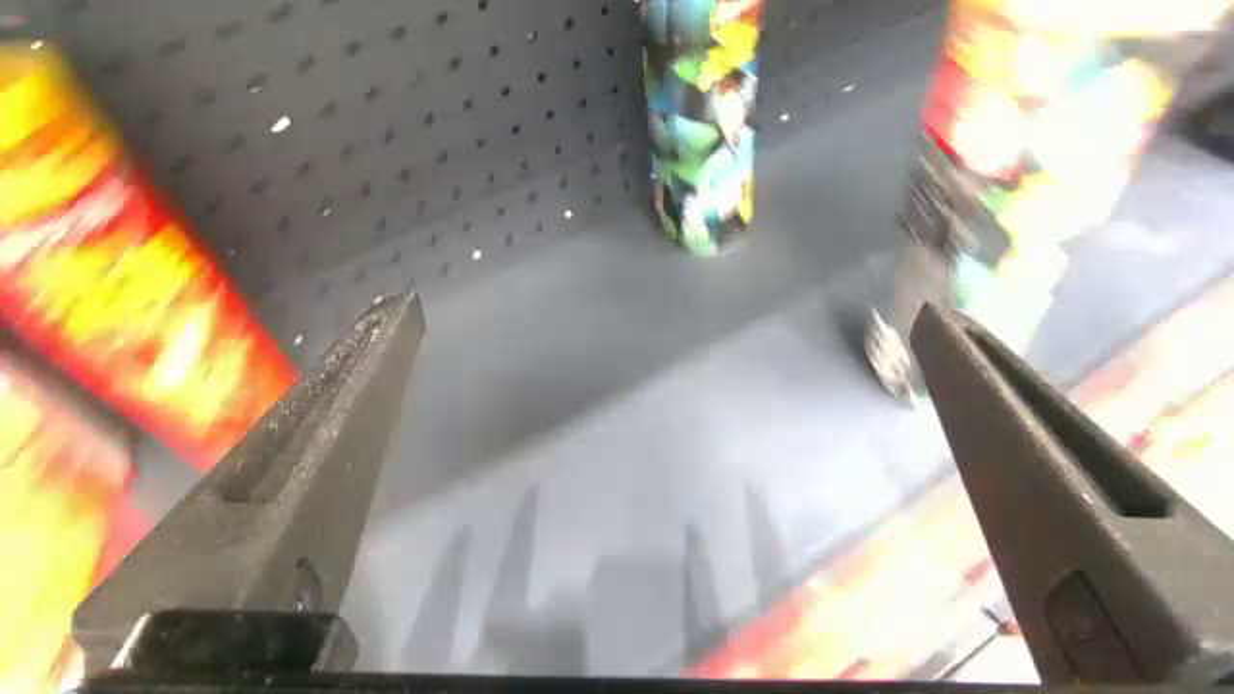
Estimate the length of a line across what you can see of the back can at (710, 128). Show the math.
Physical span ≈ 6.3 cm
Edges: (648, 128), (752, 128)
Apparent span = 752 - 648 = 104 px
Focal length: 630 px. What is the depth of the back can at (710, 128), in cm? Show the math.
Distance = focal length × physical span / apparent span = 630 × 6.3 / 104 = 38.2 cm
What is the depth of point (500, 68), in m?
0.36
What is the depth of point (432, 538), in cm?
30.2
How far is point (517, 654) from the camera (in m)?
0.26
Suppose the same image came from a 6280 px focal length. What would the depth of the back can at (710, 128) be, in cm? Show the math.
Distance = focal length × physical span / apparent span = 6280 × 6.3 / 104 = 380.4 cm
